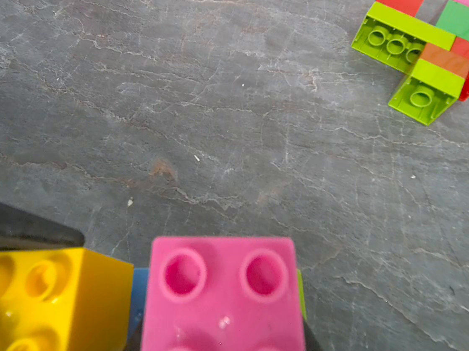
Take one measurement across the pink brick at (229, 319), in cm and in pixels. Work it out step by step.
Real size ≈ 3.1 cm
Edges: (144, 319), (302, 319)
Apparent size = 302 - 144 = 158 px
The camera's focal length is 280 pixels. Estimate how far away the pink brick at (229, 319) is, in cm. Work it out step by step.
Depth = focal length * real size / apparent size = 280 * 3.1 / 158 = 5.5 cm
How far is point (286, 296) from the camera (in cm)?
5.5
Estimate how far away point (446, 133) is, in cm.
21.0
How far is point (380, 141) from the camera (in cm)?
20.7
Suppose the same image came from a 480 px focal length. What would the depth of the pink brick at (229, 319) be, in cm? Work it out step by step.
Depth = focal length * real size / apparent size = 480 * 3.1 / 158 = 9.4 cm
